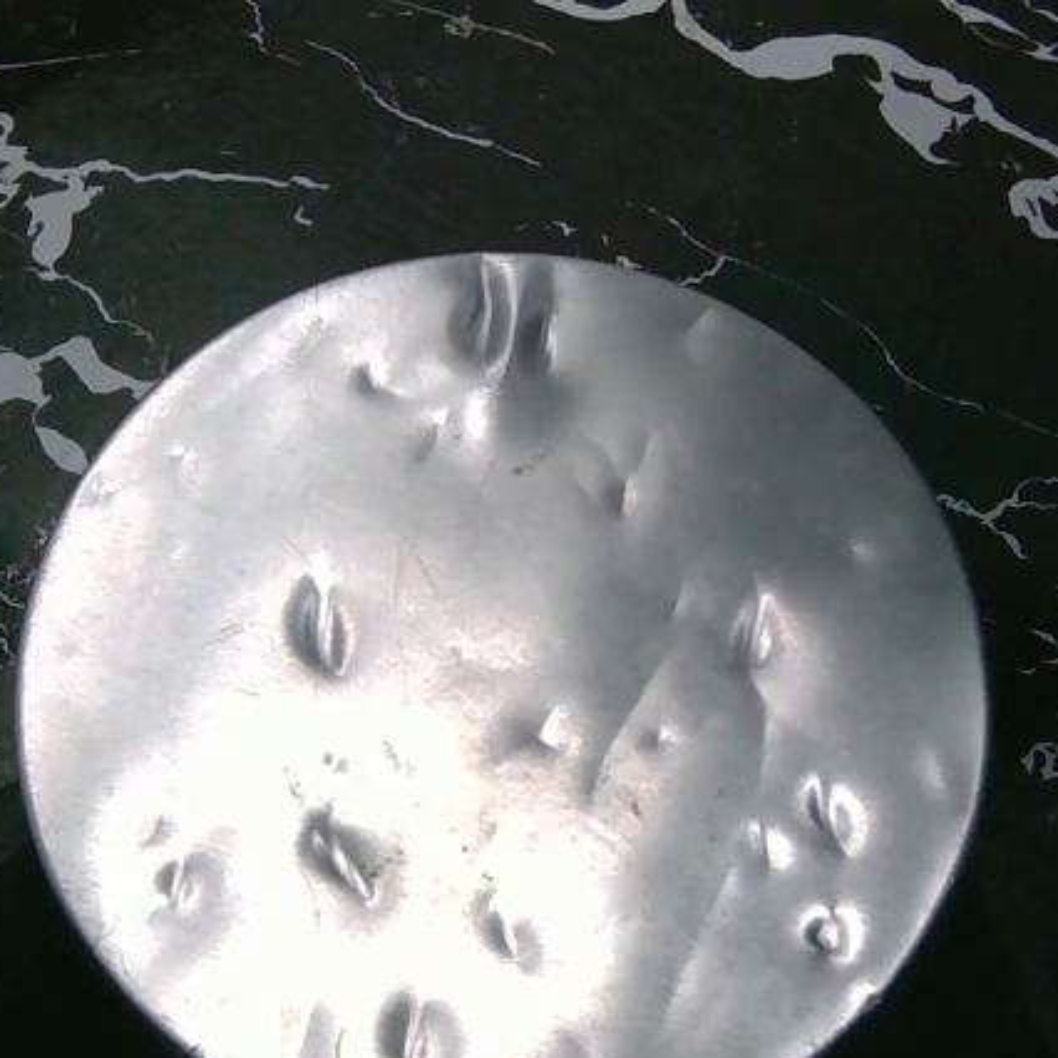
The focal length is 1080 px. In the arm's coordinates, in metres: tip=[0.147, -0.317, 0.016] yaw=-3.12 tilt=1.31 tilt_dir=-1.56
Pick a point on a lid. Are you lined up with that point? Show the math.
Lid: pixel (505, 681)
Spot straight below the gripper: (502, 734)
Error right in the image ≈ -0.001 m
Error up in the image ≈ -0.015 m (measured in the arm's xy plane; from this camera angle, the point appears above the landing spot)
Image right, in the arm's axes = (cos(yaw), sin(yaw)) = (cos(-3.12), sin(-3.12)) = (-1.000, -0.022)
Image up, in the arm's axes = (-sin(yaw), cos(yaw)) = (0.022, -1.000)
Move = error right × image right + error up × image up = -0.001 × (-1.000, -0.022) + (-0.015) × (0.022, -1.000) = (0.001, 0.015) m
Goal = tip + move = (0.147, -0.317) + (0.001, 0.015) = (0.148, -0.302) m
Distance to move = √(0.001² + 0.015²) = 0.015 m
Lined up (within 0.02 m)? 0.015 < 0.02, so yes
